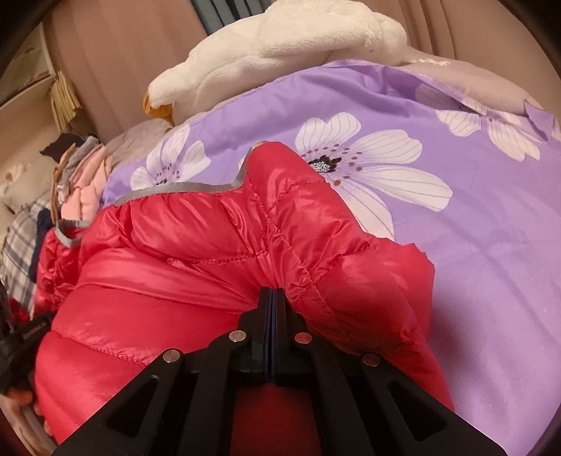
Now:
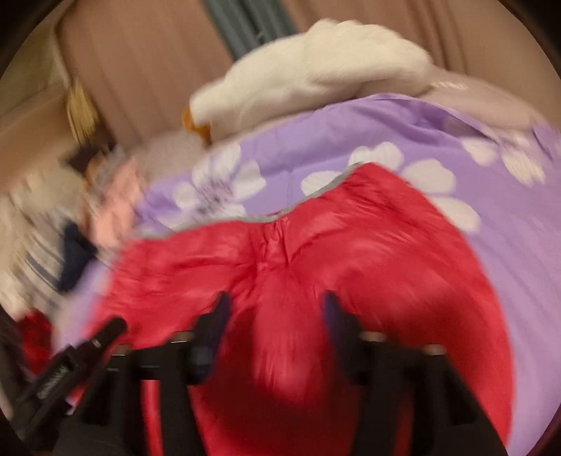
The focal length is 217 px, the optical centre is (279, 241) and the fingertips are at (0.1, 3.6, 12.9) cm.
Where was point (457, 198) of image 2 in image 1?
[424, 170]
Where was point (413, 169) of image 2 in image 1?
[371, 140]
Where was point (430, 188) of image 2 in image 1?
[390, 160]
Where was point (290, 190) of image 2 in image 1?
[228, 168]
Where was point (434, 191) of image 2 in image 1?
[395, 163]
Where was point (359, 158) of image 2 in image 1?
[309, 131]
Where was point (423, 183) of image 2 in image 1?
[381, 155]
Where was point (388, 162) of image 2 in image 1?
[342, 134]
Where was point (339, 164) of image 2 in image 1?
[287, 137]
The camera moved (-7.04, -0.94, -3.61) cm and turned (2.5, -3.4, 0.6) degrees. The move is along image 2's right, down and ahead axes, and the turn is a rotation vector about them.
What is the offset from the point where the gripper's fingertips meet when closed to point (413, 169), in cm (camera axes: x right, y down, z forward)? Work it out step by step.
Match in image 1: (371, 140)
Lens distortion: too large to triangulate
Depth by eye ≈ 24.2 cm
Right of the camera ≈ 18.3 cm
Down from the camera ≈ -9.7 cm
From the fingertips = (right, down, depth) - fingertips = (18.3, -9.7, 24.2) - (0.1, 3.6, 12.9) = (18.2, -13.3, 11.3) cm
Between the fingers? no
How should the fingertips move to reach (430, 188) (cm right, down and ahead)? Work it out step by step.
Match in image 1: (390, 160)
Lens distortion: too large to triangulate
Depth by eye ≈ 20.7 cm
Right of the camera ≈ 18.0 cm
Down from the camera ≈ -6.3 cm
From the fingertips = (right, down, depth) - fingertips = (18.0, -6.3, 20.7) - (0.1, 3.6, 12.9) = (17.9, -9.9, 7.8) cm
Between the fingers? no
